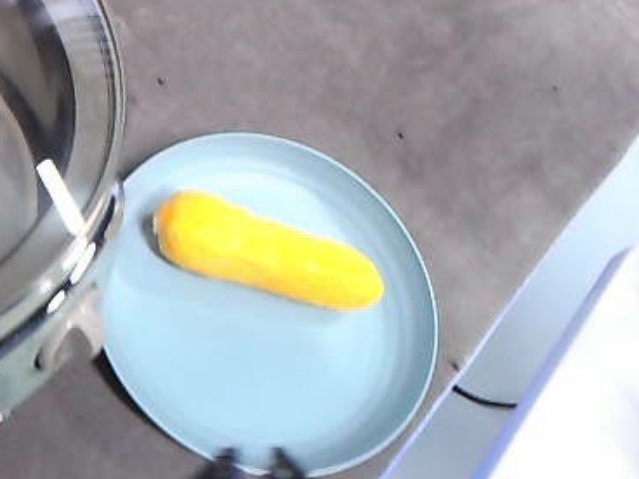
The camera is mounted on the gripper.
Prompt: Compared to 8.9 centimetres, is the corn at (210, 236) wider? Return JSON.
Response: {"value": false}

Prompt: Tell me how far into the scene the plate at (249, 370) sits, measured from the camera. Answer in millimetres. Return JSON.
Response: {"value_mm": 422}

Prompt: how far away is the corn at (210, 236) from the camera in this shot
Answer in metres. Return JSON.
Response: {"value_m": 0.411}

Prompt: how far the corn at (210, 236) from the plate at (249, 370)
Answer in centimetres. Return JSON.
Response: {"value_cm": 7.4}

